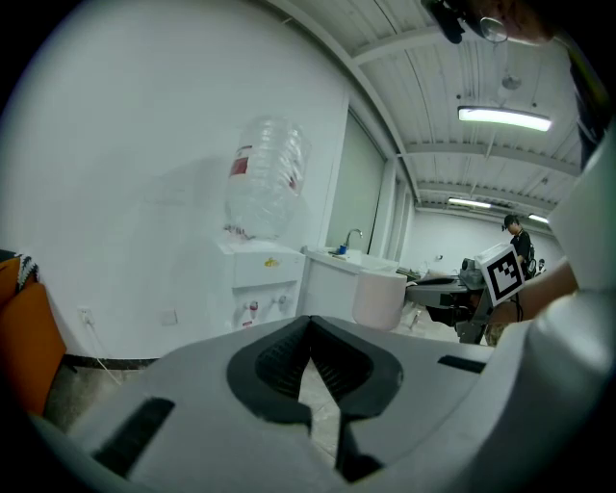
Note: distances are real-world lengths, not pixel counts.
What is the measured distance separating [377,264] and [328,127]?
1.35 m

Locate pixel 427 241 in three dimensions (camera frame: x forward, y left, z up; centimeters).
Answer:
(405.2, -398.7, 15.7)

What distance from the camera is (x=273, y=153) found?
1.383 ft

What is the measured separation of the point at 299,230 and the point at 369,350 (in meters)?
0.98

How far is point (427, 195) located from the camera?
11.895 ft

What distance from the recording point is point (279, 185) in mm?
451

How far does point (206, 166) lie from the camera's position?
0.55 metres

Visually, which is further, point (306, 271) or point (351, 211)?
point (351, 211)

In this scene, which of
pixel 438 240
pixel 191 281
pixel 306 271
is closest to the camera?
pixel 191 281

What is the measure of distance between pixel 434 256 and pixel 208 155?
18.936 ft

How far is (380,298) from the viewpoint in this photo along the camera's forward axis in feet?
0.65

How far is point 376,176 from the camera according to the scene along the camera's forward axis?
2193 mm

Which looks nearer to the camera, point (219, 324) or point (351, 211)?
point (219, 324)

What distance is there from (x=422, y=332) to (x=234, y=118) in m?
2.72

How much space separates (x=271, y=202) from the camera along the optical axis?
1.477 ft

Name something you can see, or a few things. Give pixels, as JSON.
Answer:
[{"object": "clear bottle", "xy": [265, 178]}]

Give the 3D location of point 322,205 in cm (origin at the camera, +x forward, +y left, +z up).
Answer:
(114.6, -11.8, 32.7)

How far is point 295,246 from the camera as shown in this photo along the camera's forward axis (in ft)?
3.34
